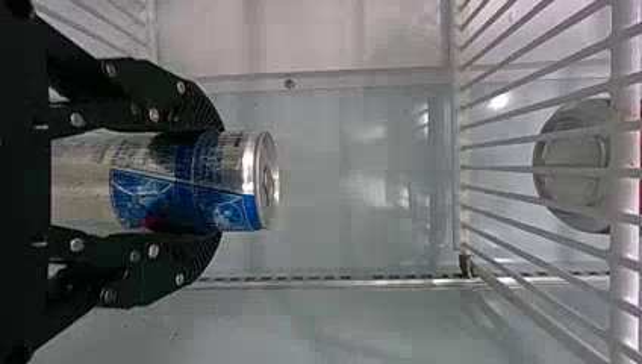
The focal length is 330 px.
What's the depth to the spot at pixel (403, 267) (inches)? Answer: approximately 12.2 in
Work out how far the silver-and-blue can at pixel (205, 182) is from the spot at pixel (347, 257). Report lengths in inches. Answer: approximately 7.8 in
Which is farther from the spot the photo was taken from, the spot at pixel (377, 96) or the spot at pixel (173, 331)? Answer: the spot at pixel (377, 96)
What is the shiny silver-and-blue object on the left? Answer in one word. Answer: Can
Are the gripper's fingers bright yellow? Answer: No, they're black.
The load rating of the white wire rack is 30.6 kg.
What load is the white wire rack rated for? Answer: The white wire rack is rated for 30.6 kg.
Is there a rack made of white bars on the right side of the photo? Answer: Yes, a rack of white bars is on the right.
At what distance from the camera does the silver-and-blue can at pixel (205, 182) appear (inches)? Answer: approximately 5.7 in
